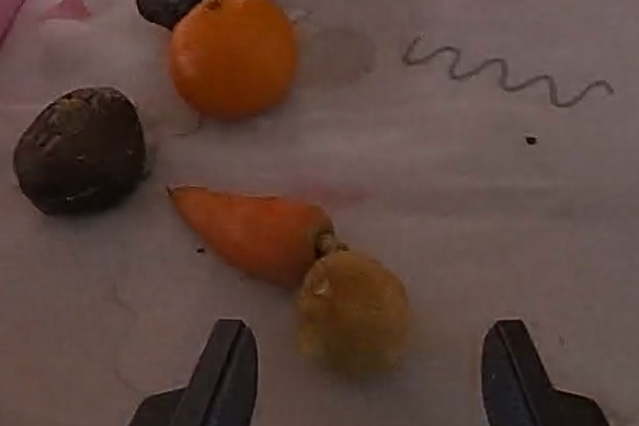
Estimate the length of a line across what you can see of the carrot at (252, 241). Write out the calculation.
Actual size ≈ 2.0 cm
Endpoints: (242, 273), (268, 195)
Apparent size = sqrt((268 - 242)^2 + (273 - 195)^2) = 82 px
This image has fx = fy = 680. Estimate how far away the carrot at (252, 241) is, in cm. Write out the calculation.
Distance = focal length * actual size / apparent size = 680 * 2.0 / 82 = 16.6 cm
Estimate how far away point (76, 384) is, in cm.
15.3
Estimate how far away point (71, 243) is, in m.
0.185
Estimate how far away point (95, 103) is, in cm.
19.1
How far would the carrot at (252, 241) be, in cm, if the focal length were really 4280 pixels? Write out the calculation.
Distance = focal length * actual size / apparent size = 4280 * 2.0 / 82 = 104.4 cm
